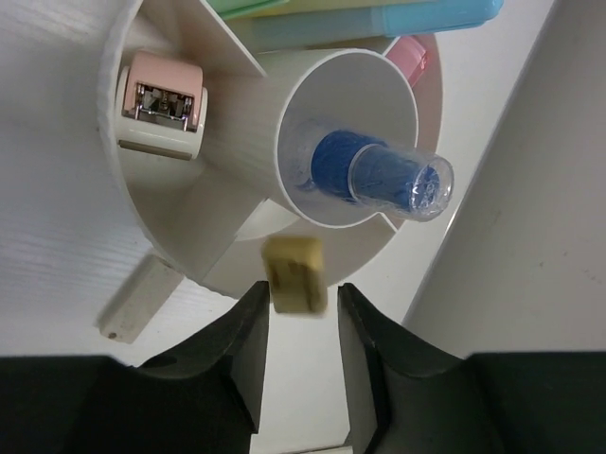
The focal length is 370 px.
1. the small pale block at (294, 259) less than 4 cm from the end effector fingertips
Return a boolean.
True
